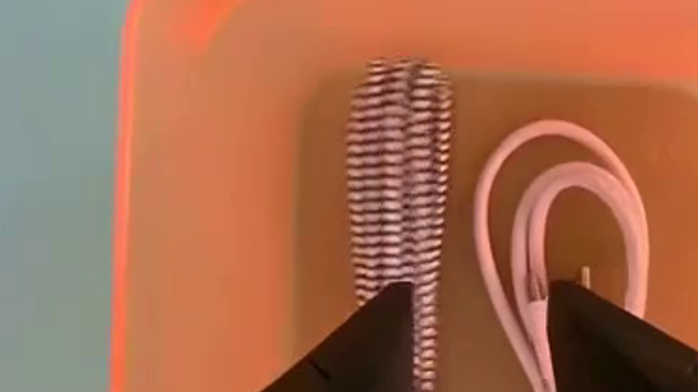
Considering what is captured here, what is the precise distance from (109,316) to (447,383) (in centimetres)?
8.5

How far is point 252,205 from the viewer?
0.152 meters

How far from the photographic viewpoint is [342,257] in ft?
0.481

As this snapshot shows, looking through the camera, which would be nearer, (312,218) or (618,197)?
(618,197)

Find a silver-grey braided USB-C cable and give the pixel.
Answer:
(400, 184)

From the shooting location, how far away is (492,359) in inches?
5.45

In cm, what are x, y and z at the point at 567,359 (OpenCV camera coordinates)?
(3.4, 2.5, 9.0)

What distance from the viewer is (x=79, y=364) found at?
16.1 centimetres

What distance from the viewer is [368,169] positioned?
0.141 metres

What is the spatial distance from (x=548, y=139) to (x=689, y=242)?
40mm

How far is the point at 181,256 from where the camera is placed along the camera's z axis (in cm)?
15.6

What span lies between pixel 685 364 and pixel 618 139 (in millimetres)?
77

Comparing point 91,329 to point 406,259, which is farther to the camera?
point 91,329

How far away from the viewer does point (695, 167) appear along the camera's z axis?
0.130 m

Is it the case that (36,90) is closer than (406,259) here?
No

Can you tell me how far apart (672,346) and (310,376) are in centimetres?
4.6

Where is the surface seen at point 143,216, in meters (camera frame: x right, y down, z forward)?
(-0.049, 0.005, 0.157)

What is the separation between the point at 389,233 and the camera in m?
0.140
